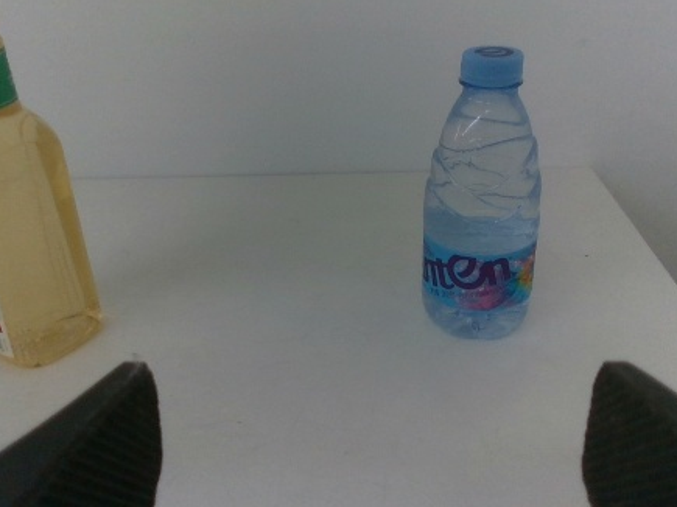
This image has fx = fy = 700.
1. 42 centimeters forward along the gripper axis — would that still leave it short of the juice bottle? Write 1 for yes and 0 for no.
0
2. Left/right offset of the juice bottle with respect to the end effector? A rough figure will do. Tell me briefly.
Approximately 18 centimeters to the left.
